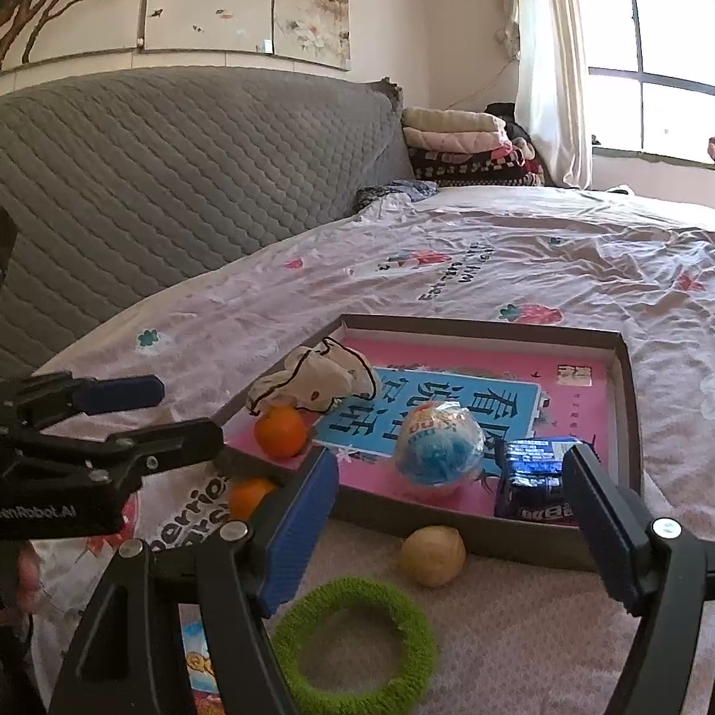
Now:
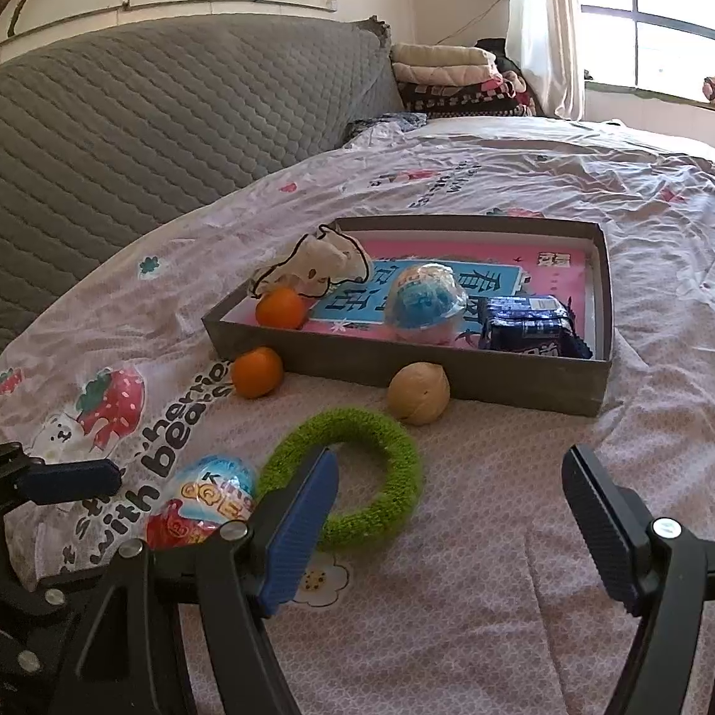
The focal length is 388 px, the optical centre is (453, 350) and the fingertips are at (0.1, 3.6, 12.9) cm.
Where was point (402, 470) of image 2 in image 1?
[417, 652]
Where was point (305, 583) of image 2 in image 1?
out of view
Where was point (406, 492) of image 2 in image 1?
[421, 677]
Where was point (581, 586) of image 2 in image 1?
out of view
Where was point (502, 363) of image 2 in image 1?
[522, 530]
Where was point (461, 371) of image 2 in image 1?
[478, 532]
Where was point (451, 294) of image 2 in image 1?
[468, 444]
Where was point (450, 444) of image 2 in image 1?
[466, 612]
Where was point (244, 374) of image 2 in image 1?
[244, 505]
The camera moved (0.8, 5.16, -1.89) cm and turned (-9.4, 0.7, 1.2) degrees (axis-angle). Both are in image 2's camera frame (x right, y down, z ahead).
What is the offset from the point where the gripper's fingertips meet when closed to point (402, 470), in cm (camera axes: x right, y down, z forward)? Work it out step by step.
Match in image 1: (417, 652)
Lens distortion: too large to triangulate
Depth ≈ 16.2 cm
Right of the camera ≈ -2.2 cm
Down from the camera ≈ 5.2 cm
From the fingertips = (right, down, depth) − fingertips = (-2.2, 5.2, 16.2) − (0.1, 3.6, 12.9) = (-2.3, 1.6, 3.3) cm
Between the fingers? no
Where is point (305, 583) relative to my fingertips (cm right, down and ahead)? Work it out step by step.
Match in image 1: out of view, so can't triangulate
Depth ≈ 14.0 cm
Right of the camera ≈ -6.6 cm
Down from the camera ≈ 10.3 cm
From the fingertips = (right, down, depth) − fingertips = (-6.6, 10.3, 14.0) − (0.1, 3.6, 12.9) = (-6.7, 6.7, 1.1) cm
Between the fingers? no
